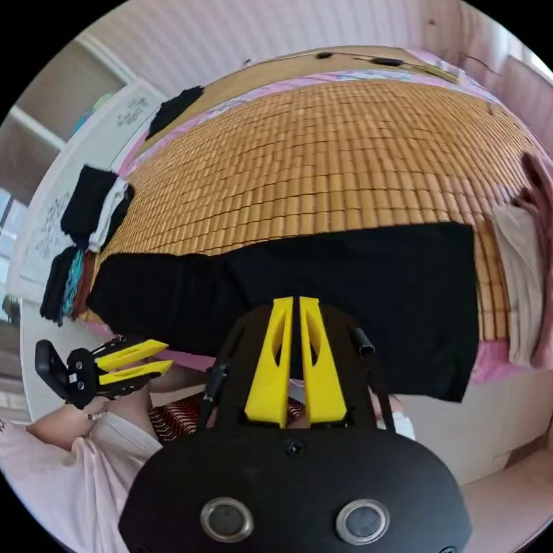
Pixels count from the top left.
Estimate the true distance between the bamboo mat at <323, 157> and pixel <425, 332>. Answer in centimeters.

Roughly 35.7 cm.

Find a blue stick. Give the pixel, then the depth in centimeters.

Not visible.

